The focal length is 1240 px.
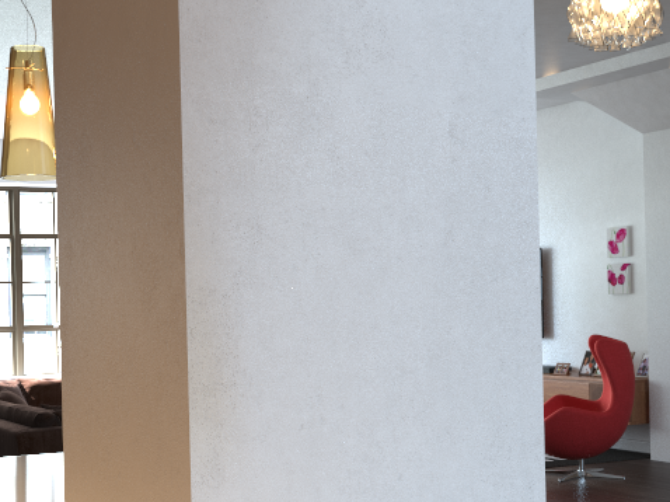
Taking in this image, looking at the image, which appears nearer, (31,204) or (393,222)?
(393,222)

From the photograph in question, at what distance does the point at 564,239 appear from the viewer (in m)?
11.1

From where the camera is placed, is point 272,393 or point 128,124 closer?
point 272,393

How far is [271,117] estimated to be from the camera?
1753 mm

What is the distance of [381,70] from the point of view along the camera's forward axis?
1.84 metres

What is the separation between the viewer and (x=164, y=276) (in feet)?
5.73

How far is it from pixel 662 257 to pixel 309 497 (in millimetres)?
8257

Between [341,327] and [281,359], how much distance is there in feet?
0.35

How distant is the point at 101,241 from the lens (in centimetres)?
199

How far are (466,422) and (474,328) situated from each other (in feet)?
0.47

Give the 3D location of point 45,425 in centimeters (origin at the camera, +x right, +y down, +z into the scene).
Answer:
(-182, 109, 771)

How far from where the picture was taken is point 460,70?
1911 millimetres

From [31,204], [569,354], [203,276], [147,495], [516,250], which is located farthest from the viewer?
[31,204]

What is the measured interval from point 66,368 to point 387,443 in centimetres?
66

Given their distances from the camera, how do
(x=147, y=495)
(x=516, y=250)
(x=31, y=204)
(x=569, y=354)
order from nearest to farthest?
(x=147, y=495), (x=516, y=250), (x=569, y=354), (x=31, y=204)

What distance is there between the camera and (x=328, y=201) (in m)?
1.79

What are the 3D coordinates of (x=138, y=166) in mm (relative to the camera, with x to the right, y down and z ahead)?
(-291, -125, 1838)

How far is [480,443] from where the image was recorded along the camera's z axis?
1.90 metres

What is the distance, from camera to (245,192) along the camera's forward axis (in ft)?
5.67

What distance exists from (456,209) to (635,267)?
8.70m

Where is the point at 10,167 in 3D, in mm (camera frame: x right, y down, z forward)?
(-783, -201, 2995)

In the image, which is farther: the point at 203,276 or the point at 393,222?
the point at 393,222

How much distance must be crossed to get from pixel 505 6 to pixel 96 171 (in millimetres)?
700
